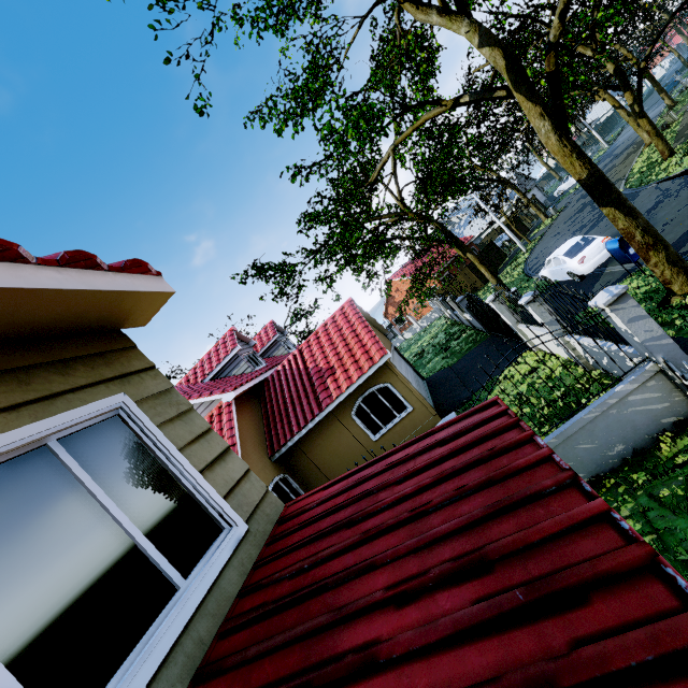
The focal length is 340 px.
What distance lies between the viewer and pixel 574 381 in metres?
8.66

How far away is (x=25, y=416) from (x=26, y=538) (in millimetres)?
684

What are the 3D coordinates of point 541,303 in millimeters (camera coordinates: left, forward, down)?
(-4749, 8281, -970)

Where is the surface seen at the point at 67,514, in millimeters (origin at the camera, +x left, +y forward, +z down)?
(1479, 1838, 910)

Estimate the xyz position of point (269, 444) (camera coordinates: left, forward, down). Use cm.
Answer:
(301, 1388, 405)

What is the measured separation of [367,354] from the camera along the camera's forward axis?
12922 mm

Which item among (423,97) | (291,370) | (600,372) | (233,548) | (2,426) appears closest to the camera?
(2,426)

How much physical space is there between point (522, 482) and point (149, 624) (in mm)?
2028

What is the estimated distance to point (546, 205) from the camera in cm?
4409

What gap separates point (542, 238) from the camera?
30.1 m

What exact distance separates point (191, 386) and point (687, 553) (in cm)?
1770

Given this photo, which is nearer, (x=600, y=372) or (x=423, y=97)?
(x=600, y=372)

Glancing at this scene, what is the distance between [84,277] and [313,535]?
7.86 feet

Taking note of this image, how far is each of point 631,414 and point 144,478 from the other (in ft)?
22.7

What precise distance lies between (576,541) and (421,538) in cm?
68

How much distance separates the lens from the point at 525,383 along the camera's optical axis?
10.6 meters

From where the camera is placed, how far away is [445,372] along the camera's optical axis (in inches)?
686

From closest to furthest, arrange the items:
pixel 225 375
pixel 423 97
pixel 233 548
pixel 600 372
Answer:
pixel 233 548, pixel 600 372, pixel 423 97, pixel 225 375

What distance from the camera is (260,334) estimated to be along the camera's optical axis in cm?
2461

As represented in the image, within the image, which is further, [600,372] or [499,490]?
[600,372]

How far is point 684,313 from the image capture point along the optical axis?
768 centimetres

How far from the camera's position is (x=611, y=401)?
5648 mm

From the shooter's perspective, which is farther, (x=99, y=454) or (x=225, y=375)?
(x=225, y=375)
